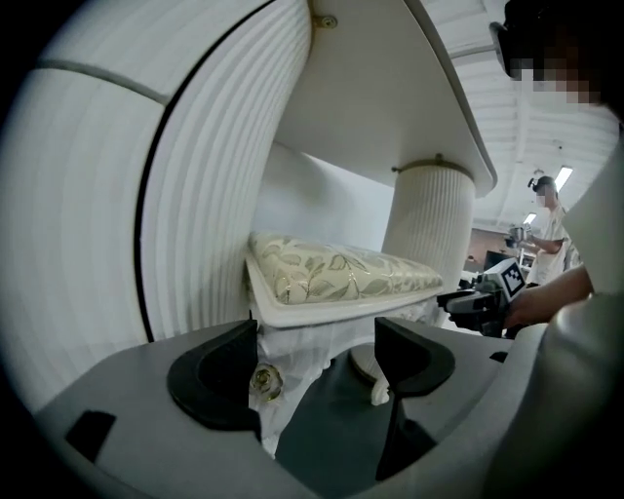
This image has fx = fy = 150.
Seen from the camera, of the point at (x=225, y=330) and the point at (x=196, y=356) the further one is the point at (x=225, y=330).
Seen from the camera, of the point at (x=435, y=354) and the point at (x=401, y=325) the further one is the point at (x=401, y=325).
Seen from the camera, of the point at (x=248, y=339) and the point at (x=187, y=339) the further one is the point at (x=248, y=339).
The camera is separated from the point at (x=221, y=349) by 0.04 m.
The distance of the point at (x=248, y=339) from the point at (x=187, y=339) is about 0.03 m.
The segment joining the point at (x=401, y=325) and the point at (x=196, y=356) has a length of 0.09 m.
